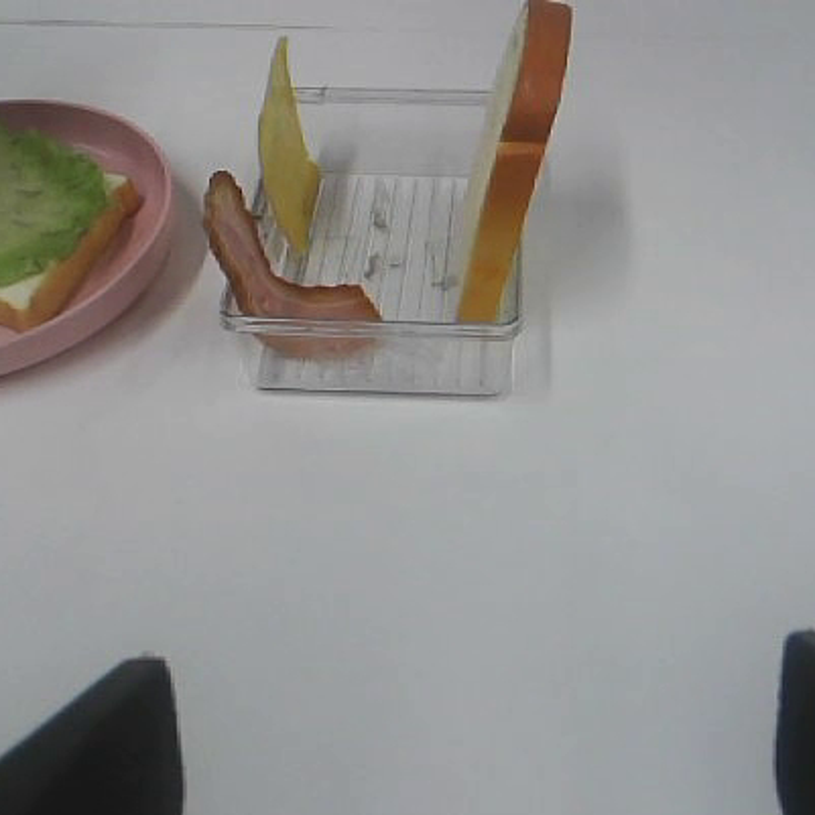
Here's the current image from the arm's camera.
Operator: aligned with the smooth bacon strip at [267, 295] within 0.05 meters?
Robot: No
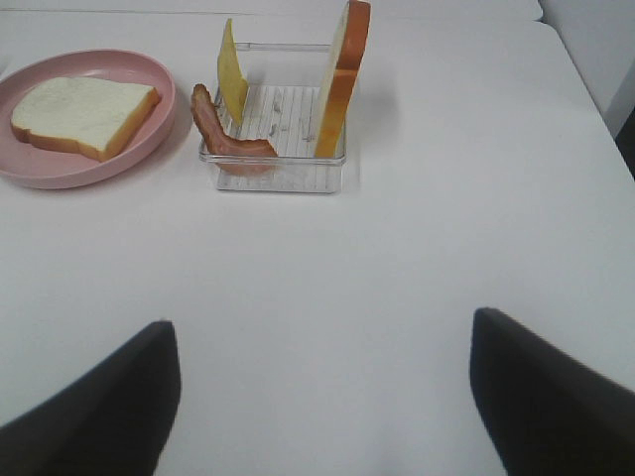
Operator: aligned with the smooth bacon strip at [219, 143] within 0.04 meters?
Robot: No
